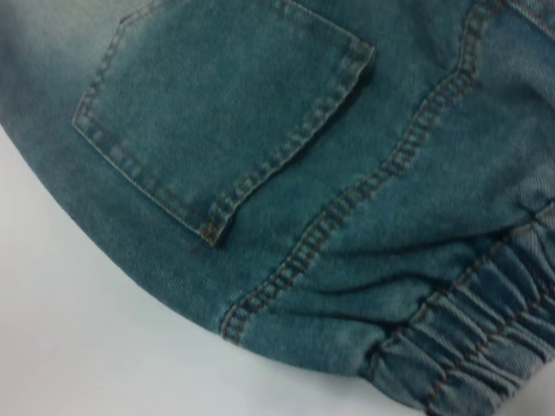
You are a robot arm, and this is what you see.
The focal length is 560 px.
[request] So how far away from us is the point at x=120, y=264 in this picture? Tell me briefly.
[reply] It's roughly 0.268 metres from the lens.
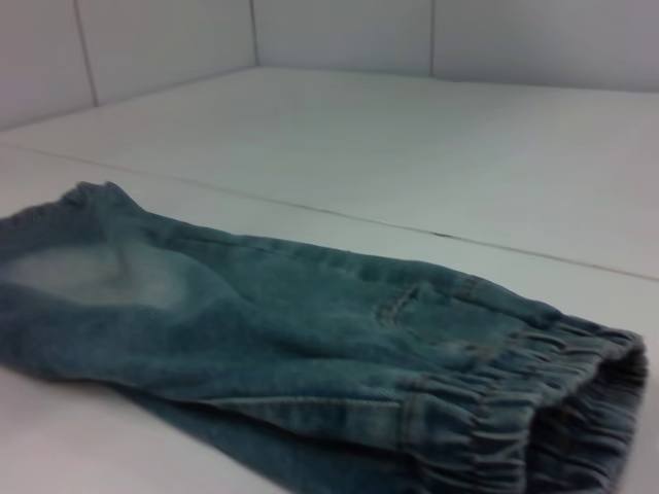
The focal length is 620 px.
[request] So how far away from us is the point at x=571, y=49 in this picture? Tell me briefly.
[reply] It's roughly 0.957 metres from the lens.
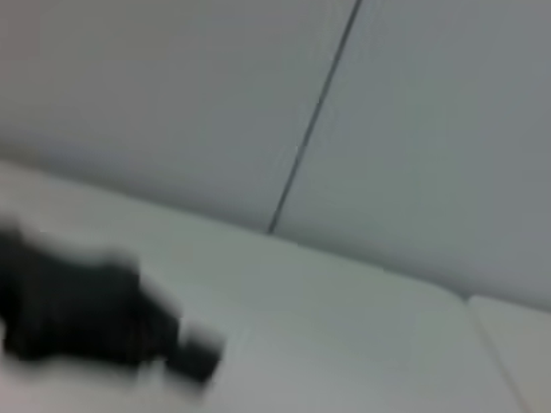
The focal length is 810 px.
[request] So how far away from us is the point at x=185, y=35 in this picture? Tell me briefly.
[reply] It's roughly 0.629 metres from the lens.
